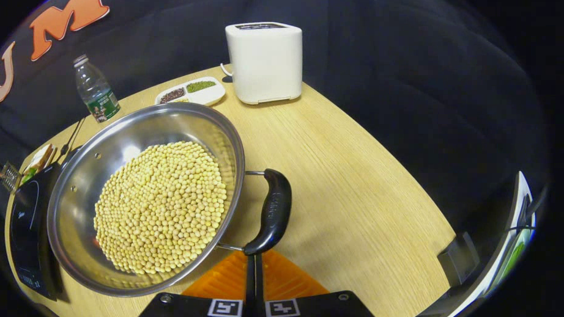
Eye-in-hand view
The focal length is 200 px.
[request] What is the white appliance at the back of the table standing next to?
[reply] It is standing next to a small white divided tray.
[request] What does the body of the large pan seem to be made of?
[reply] It seems to be made of shiny metal, like stainless steel.
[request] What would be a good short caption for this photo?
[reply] Pan of yellow beans on a table
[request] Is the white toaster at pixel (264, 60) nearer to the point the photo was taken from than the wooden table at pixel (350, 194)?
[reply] No.
